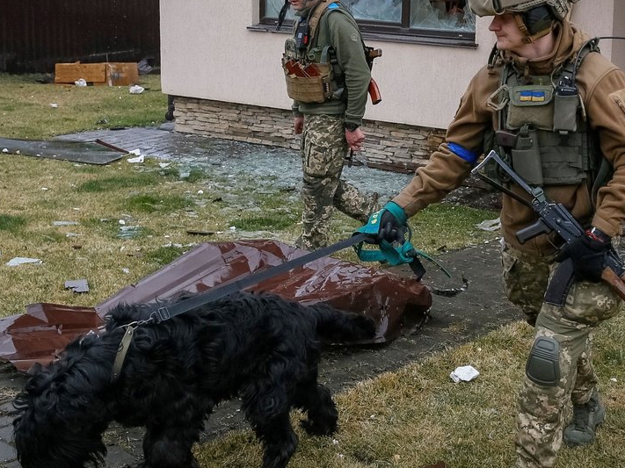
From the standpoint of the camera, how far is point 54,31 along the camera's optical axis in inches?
784

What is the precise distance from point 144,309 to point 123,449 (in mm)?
850

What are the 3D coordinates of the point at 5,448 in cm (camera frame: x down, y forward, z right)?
(98, 460, -140)

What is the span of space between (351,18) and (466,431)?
3376mm

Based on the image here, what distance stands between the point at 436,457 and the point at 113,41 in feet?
58.0

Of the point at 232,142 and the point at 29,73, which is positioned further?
the point at 29,73

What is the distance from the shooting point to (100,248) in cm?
776

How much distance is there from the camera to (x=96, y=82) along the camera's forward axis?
18315 mm

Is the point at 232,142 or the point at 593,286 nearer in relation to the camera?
the point at 593,286

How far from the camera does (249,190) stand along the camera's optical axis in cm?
988

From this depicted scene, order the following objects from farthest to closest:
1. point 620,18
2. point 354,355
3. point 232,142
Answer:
1. point 232,142
2. point 620,18
3. point 354,355

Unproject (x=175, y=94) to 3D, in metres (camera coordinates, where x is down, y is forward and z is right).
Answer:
(-1.75, 12.75, -1.72)

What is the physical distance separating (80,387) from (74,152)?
8.20m

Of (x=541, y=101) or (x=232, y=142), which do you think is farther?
(x=232, y=142)

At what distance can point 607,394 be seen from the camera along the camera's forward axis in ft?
17.1

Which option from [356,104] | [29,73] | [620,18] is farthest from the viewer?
[29,73]

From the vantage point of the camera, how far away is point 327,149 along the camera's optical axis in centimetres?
715

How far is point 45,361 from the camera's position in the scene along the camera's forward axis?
532cm

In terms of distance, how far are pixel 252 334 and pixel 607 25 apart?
6.02 m

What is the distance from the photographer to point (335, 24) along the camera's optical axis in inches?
277

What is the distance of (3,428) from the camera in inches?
189

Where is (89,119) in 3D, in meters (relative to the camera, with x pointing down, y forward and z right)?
(-1.60, 14.20, -3.13)

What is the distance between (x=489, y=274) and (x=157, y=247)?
250cm
